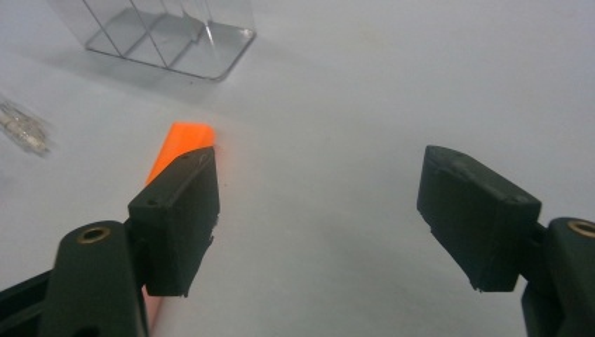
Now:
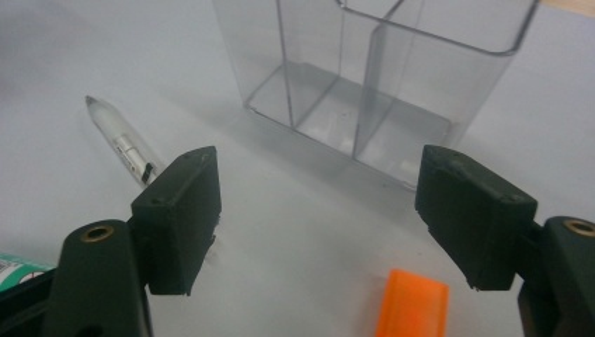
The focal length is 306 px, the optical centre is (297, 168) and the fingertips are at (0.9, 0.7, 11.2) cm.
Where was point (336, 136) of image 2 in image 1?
[158, 57]
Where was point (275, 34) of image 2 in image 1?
out of view
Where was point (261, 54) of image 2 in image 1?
out of view
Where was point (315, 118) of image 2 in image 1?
[142, 47]
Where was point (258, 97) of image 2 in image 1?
[97, 40]
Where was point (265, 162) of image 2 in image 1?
[100, 84]
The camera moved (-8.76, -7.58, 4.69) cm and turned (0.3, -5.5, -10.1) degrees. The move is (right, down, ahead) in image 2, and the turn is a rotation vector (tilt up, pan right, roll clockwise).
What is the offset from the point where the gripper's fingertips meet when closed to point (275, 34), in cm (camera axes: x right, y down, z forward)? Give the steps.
Match in image 1: out of view, so can't triangulate
Depth ≈ 13.4 cm
Right of the camera = (x - centre x) * depth / focal length = (275 - 297) * 13.4 / 306 = -1.0 cm
Down from the camera = (y - centre y) * depth / focal length = (34 - 168) * 13.4 / 306 = -5.9 cm
From the fingertips = (right, down, depth) - fingertips = (-1.0, -5.9, 13.4) - (0.9, 0.7, 11.2) = (-1.9, -6.6, 2.2) cm
Would the fingertips close on that exact spot? no
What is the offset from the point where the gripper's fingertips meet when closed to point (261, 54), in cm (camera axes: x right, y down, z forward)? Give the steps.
Match in image 1: out of view, so can't triangulate
Depth ≈ 14.9 cm
Right of the camera = (x - centre x) * depth / focal length = (261 - 297) * 14.9 / 306 = -1.8 cm
Down from the camera = (y - centre y) * depth / focal length = (54 - 168) * 14.9 / 306 = -5.6 cm
From the fingertips = (right, down, depth) - fingertips = (-1.8, -5.6, 14.9) - (0.9, 0.7, 11.2) = (-2.7, -6.3, 3.7) cm
Would the fingertips close on that exact spot? no
